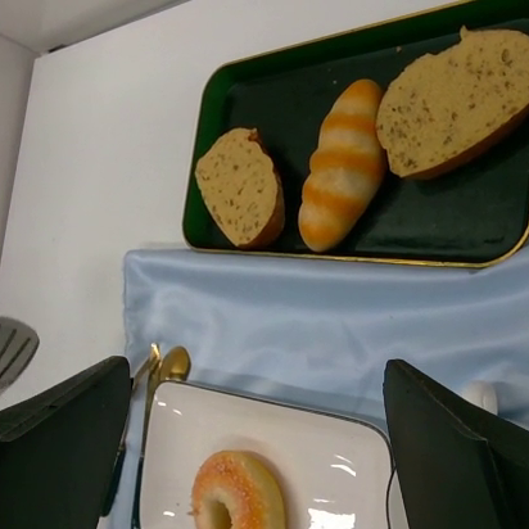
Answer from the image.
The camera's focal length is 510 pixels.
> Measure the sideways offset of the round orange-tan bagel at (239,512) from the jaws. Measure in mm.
21 mm left
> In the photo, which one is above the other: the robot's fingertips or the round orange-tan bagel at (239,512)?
the robot's fingertips
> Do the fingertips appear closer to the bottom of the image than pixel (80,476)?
no
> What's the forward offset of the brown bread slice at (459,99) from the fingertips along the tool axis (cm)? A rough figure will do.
23 cm
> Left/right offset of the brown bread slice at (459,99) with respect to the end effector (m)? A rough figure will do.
0.12 m right
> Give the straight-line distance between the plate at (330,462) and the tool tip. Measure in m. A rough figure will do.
0.24 m
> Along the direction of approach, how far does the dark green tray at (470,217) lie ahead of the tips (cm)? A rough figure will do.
18 cm
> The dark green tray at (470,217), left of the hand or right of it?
right
